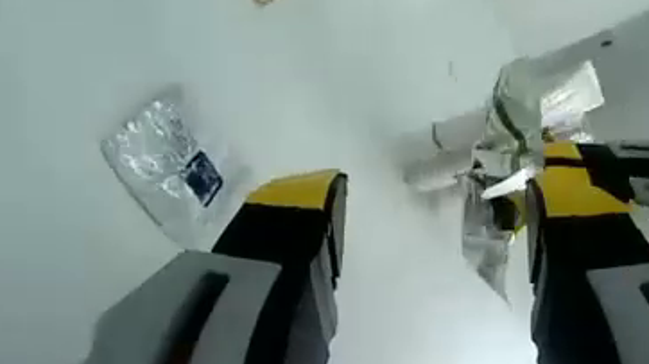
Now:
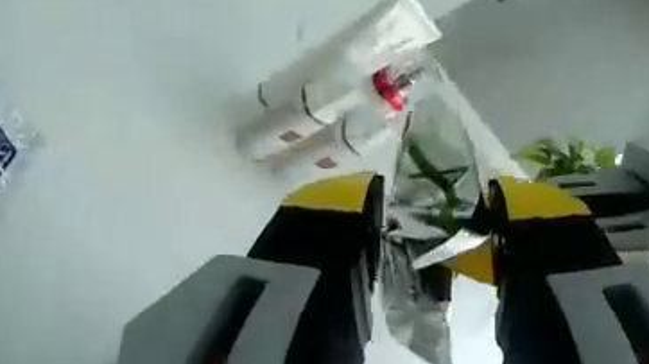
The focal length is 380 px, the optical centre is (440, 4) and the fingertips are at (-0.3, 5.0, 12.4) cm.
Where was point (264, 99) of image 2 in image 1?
[438, 140]
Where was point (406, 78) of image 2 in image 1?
[566, 134]
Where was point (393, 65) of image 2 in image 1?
[559, 123]
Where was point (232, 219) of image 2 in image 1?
[394, 251]
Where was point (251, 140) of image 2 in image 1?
[420, 178]
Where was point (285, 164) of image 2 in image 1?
[441, 200]
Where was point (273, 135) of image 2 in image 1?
[444, 174]
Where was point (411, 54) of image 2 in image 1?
[574, 115]
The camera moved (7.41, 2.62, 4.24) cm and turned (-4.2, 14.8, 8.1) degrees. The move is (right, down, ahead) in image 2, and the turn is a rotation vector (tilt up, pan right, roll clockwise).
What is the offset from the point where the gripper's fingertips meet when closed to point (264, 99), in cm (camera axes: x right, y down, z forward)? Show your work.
Same point in image 1: (438, 140)
Lens distortion: too large to triangulate
Depth ≈ 28.0 cm
Right of the camera ≈ -14.4 cm
Down from the camera ≈ 7.7 cm
Offset = (right, down, depth) - fingertips = (-14.4, 7.7, 28.0) - (-0.3, 5.0, 12.4) = (-14.1, 2.7, 15.6) cm
Is that point where the fingertips would close? no
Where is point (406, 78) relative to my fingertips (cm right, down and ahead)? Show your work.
Same point in image 1: (566, 134)
Lens distortion: too large to triangulate
Depth ≈ 31.2 cm
Right of the camera = (x - centre x) * depth / focal length = (406 - 440) * 31.2 / 380 = -2.8 cm
Down from the camera = (y - centre y) * depth / focal length = (78 - 4) * 31.2 / 380 = 6.1 cm
Offset = (right, down, depth) - fingertips = (-2.8, 6.1, 31.2) - (-0.3, 5.0, 12.4) = (-2.5, 1.1, 18.8) cm
Is that point where the fingertips would close? no
